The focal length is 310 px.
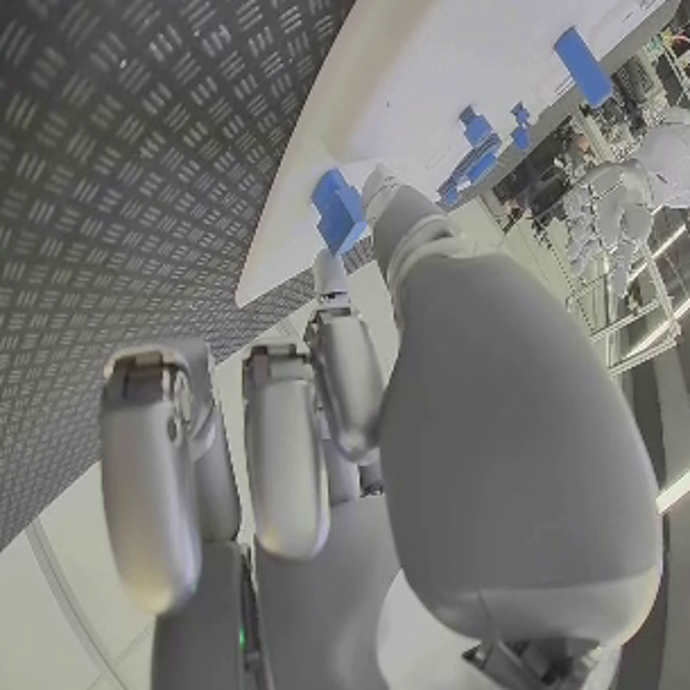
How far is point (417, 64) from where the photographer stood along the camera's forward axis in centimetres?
7.4

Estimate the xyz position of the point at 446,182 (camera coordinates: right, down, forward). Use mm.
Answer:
(102, -136, 284)

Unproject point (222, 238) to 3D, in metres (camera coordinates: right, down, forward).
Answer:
(-0.054, -0.036, 0.127)

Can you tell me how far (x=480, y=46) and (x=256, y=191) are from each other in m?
0.097

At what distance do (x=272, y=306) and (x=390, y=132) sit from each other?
170 mm

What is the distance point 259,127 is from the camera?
8.9cm

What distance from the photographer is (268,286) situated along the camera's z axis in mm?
193

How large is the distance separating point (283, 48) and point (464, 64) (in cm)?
6.6

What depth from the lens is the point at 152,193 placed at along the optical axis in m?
0.081

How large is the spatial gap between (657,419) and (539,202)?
6.353 feet

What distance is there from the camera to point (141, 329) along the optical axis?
0.133 metres

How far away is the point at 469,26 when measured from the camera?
6.7 centimetres

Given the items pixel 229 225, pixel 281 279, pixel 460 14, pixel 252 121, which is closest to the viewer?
pixel 460 14

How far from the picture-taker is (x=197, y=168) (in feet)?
0.283

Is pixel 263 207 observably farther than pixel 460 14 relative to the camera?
Yes

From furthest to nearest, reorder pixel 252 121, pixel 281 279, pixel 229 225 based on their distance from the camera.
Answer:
pixel 281 279, pixel 229 225, pixel 252 121

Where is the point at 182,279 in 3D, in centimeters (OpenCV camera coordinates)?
(-7.4, -2.2, 12.8)

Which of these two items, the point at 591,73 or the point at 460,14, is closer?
the point at 460,14

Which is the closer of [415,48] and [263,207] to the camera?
[415,48]

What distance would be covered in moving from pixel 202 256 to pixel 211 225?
1.6 centimetres

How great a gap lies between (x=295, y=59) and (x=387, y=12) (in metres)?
0.029

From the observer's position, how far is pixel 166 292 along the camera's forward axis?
127 mm

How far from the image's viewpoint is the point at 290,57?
0.238ft
